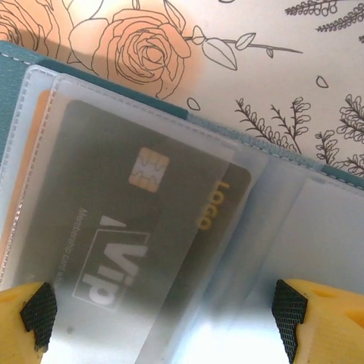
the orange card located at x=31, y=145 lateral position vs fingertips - 0.04m to the left.
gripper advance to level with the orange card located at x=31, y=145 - 0.01m.
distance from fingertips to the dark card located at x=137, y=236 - 0.02m.
